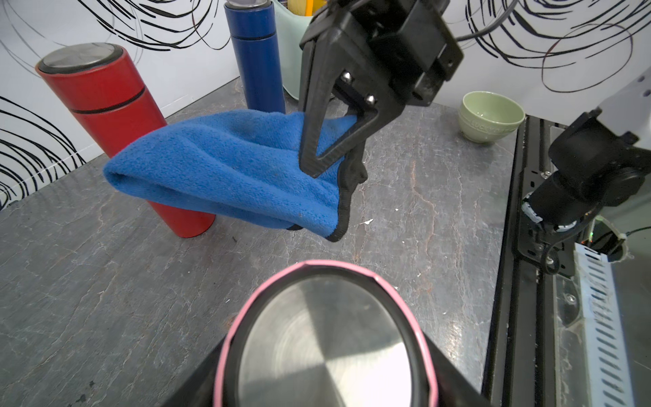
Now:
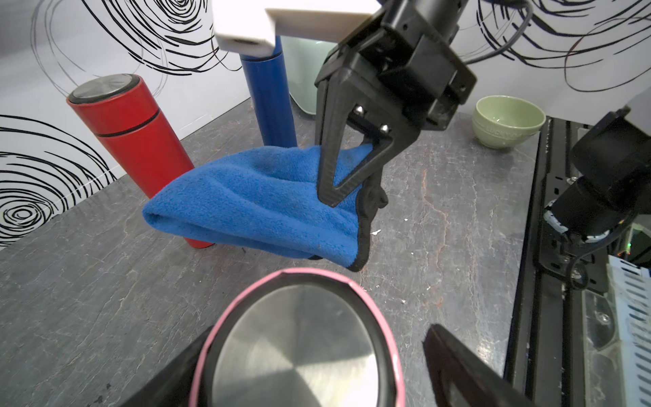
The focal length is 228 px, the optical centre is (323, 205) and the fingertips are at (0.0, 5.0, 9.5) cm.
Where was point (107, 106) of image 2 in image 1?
[86, 79]
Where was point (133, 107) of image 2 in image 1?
[116, 81]
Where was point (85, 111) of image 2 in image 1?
[59, 82]
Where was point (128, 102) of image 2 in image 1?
[110, 75]
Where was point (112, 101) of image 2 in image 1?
[91, 74]
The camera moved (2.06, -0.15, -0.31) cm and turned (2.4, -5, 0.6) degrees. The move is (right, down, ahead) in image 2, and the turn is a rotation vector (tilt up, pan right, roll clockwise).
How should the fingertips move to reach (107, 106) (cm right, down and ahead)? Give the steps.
Same point in image 1: (86, 79)
Lens distortion: small
Without the rotation = (86, 79) rotated by (-2.4, 5, -0.6) degrees = (127, 103)
Disparity in x = 127 - 107 = 20 px
Pixels from centre = 127 - 323 = -196 px
Depth = (focal length * move right - pixels from centre * move ahead) / disparity = (228 * 2.06 - (-196) * (-0.31)) / 20 = (469.68 - 60.76) / 20 = 408.92 / 20 = 20.4 cm
Right of the camera ≈ -19.4 cm
Down from the camera ≈ -8.3 cm
From the fingertips = (right, down, depth) - fingertips = (-19.4, -8.3, 20.4) - (0.0, 5.0, 9.5) = (-19.4, -13.3, 10.9) cm
Would closing now pinch that exact spot? no
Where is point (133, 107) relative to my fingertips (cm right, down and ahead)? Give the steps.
Same point in image 1: (116, 81)
Lens distortion: small
Without the rotation = (116, 81) rotated by (-2.4, 5, -0.6) degrees = (152, 103)
Disparity in x = 152 - 133 = 19 px
Pixels from centre = 152 - 323 = -171 px
Depth = (focal length * move right - pixels from centre * move ahead) / disparity = (228 * 2.06 - (-171) * (-0.31)) / 19 = (469.68 - 53.01) / 19 = 416.67 / 19 = 21.9 cm
Right of the camera ≈ -18.4 cm
Down from the camera ≈ -8.8 cm
From the fingertips = (right, down, depth) - fingertips = (-18.4, -8.8, 21.9) - (0.0, 5.0, 9.5) = (-18.4, -13.8, 12.4) cm
Would closing now pinch that exact spot? no
